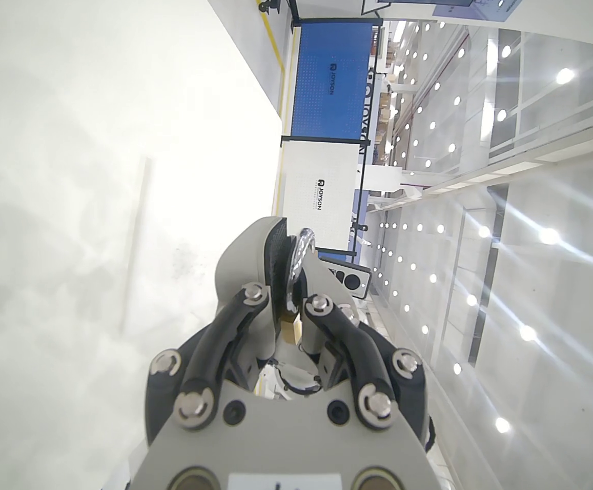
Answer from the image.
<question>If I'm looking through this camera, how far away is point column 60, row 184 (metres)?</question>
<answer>0.171m</answer>
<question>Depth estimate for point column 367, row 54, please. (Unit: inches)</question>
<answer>112.8in</answer>
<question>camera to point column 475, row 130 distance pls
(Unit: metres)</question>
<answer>4.742m</answer>
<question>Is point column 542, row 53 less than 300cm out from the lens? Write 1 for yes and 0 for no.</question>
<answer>0</answer>
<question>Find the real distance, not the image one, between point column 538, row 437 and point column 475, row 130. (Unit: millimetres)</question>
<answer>5619mm</answer>
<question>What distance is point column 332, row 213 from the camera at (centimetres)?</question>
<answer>319.6cm</answer>
